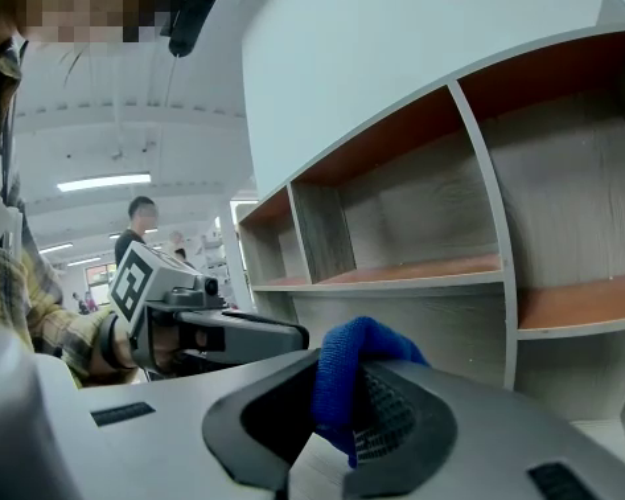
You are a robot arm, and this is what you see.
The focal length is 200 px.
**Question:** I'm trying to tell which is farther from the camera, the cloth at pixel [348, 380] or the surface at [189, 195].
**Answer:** The surface at [189, 195]

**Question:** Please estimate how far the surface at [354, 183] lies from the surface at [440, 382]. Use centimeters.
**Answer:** About 41.3 cm

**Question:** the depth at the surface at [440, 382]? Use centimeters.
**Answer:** About 5.9 cm

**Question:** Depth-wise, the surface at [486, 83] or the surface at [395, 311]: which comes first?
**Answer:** The surface at [486, 83]

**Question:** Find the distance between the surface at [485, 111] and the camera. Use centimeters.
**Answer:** About 18.2 cm

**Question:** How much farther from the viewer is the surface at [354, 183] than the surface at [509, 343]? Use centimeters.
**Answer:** About 28.2 cm

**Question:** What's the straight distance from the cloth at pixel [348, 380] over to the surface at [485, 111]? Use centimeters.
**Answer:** About 35.2 cm

